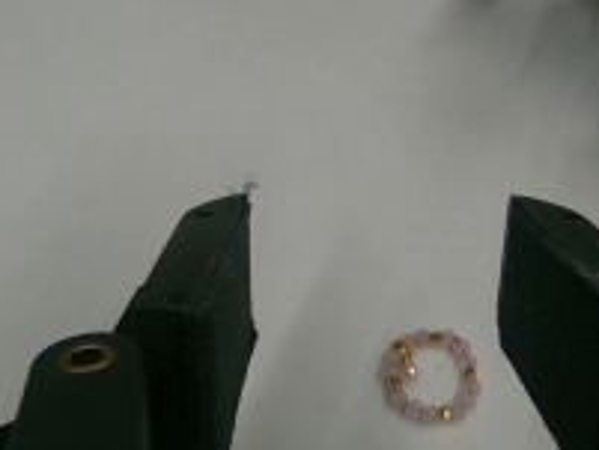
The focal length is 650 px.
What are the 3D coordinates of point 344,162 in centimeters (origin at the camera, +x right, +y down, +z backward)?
(1.6, -2.2, -22.5)

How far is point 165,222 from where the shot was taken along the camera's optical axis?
20.1 centimetres

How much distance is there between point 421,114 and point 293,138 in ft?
0.173

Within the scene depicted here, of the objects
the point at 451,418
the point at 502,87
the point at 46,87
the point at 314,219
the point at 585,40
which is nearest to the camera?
the point at 451,418

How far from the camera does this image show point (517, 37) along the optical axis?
11.23 inches

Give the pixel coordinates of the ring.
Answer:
(427, 376)

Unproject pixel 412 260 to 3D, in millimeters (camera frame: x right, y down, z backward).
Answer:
(36, 11, -202)

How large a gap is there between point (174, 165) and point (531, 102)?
0.476 feet

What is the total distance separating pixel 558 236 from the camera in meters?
0.087

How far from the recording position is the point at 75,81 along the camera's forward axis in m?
0.235

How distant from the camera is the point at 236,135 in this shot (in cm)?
22.7

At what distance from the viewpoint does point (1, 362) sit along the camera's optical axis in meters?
0.168

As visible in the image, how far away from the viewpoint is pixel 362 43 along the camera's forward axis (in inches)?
10.56

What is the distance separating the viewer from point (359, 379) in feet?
0.576

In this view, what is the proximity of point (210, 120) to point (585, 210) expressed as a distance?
0.136 metres

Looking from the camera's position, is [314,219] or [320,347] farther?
[314,219]

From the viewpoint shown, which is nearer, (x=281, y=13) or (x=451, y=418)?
(x=451, y=418)

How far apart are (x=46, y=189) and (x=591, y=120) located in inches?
8.08
